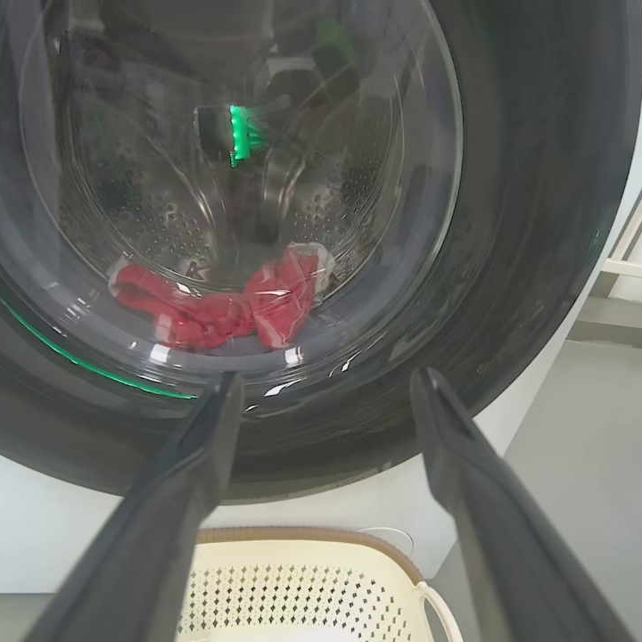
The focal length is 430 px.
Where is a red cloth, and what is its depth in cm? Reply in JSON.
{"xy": [201, 322], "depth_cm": 36.5}
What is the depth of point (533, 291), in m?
0.28
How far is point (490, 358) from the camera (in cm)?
30.3
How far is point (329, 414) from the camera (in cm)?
33.3
